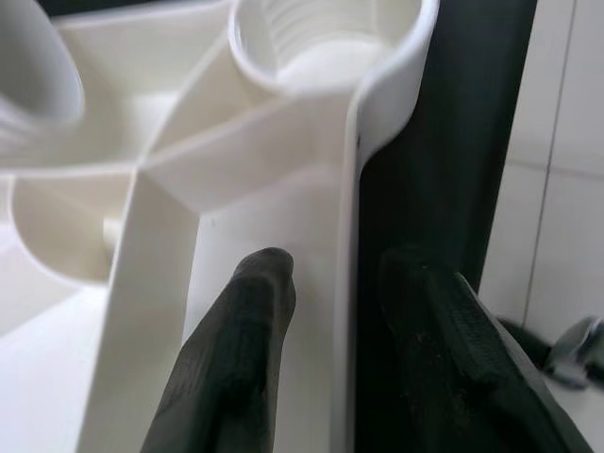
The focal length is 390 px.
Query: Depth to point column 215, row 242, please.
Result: 13.7 cm
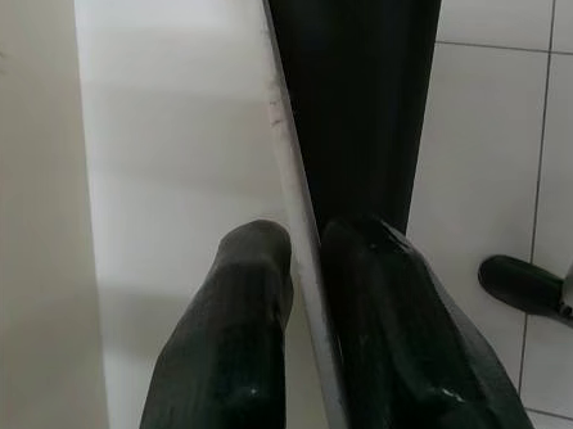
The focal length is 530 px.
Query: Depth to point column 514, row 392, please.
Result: 6.5 cm
